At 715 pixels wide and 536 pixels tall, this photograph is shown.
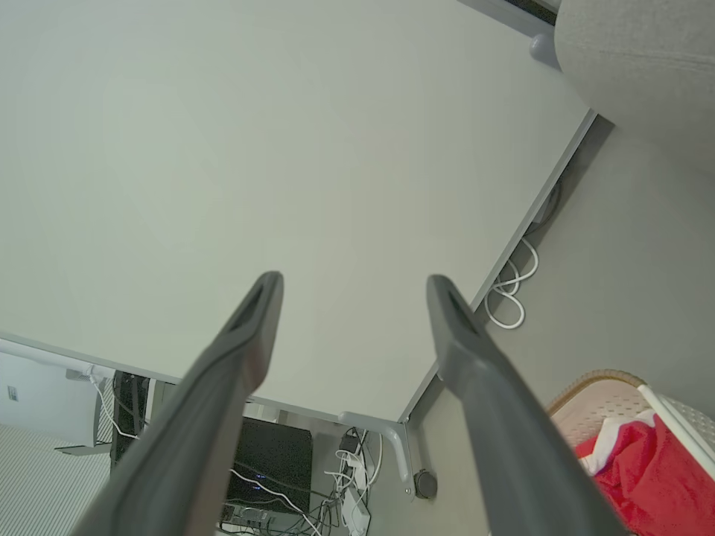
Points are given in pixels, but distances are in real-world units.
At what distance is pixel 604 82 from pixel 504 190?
42.2 cm

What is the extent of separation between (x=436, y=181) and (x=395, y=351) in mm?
434

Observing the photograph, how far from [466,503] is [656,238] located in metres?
0.65

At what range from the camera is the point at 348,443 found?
4.773 ft

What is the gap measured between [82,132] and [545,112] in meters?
0.84

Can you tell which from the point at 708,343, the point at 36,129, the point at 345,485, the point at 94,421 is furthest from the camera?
the point at 345,485

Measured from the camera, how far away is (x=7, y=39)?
0.55 meters

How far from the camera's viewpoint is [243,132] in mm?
648

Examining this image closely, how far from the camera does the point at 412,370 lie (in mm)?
949

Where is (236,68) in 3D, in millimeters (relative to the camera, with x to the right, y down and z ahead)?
(-202, -333, 599)

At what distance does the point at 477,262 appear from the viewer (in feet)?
2.63

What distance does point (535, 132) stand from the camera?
2.208 ft

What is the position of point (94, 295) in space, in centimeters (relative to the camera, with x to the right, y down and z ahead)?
(-58.2, 6.0, 79.4)

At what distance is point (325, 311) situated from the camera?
2.776 feet

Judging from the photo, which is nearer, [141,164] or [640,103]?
[640,103]

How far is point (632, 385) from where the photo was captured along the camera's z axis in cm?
37.6

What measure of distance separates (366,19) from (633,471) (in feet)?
2.33

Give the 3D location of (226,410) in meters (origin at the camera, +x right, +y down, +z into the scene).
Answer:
(-0.025, 0.027, 0.069)

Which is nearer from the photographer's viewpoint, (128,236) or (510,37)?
(510,37)

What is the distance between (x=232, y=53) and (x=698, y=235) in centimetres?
75.5

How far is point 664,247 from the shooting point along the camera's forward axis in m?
0.53

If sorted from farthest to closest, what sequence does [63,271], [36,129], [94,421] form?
[94,421] > [63,271] > [36,129]
